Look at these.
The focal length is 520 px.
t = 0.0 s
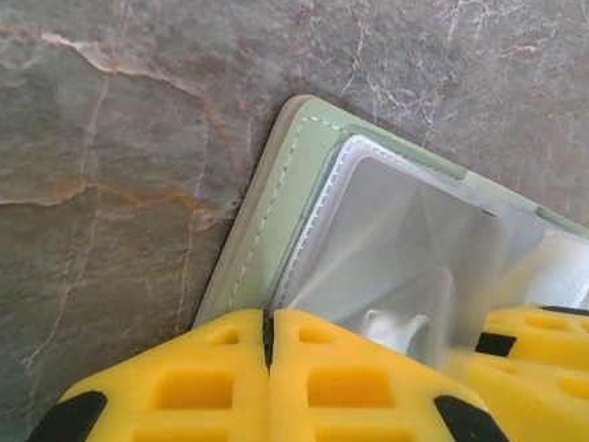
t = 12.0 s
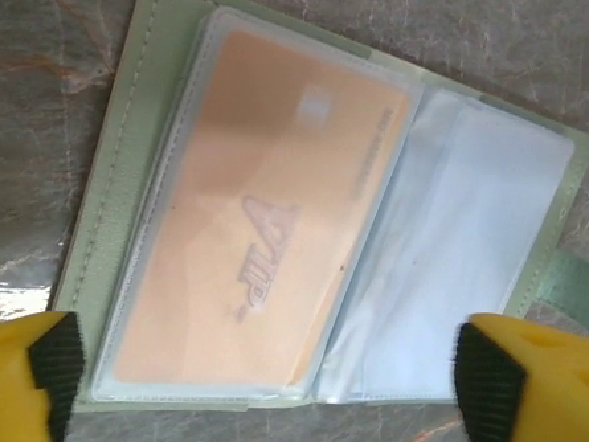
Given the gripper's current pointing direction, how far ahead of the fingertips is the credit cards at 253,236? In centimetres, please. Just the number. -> 3.6
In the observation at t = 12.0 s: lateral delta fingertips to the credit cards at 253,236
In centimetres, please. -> left 0.4
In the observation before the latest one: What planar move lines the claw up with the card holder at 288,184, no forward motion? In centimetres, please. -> right 0.3 / up 2.7
